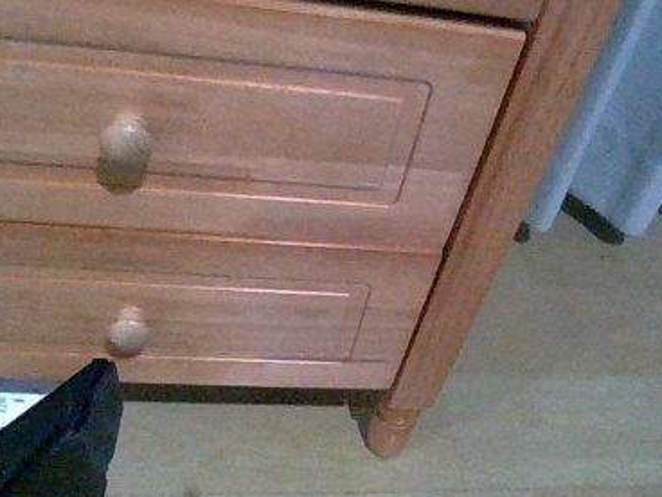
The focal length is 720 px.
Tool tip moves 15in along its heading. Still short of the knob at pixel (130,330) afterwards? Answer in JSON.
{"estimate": false}
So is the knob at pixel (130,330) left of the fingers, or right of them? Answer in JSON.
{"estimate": "left"}
